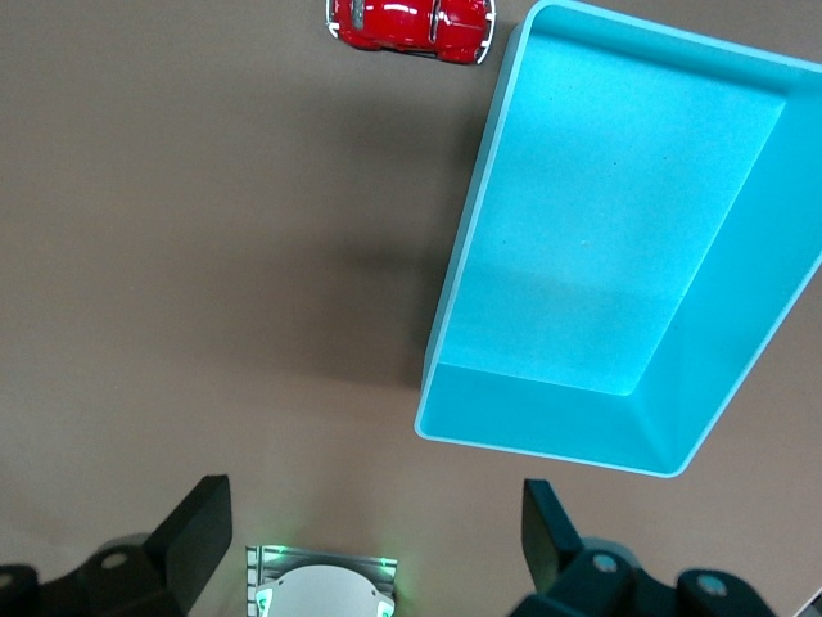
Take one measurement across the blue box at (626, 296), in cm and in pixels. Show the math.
Physical size ≈ 32.3 cm
Edge pixels: (583, 462), (694, 35)
Size in the image = √((694 - 583)² + (462 - 35)²) = 441 px
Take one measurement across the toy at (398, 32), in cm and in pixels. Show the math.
Physical size ≈ 11.4 cm
Edge pixels: (330, 32), (492, 32)
Size in the image = 492 - 330 = 162 px
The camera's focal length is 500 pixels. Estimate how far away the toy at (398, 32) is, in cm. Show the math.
Depth = focal length × physical size / size in the image = 500 × 11.4 / 162 = 35.2 cm
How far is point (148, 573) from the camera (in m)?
0.104
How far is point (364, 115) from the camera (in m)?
0.384
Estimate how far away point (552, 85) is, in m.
0.372
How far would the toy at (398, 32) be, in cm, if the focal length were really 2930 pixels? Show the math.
Depth = focal length × physical size / size in the image = 2930 × 11.4 / 162 = 206.2 cm
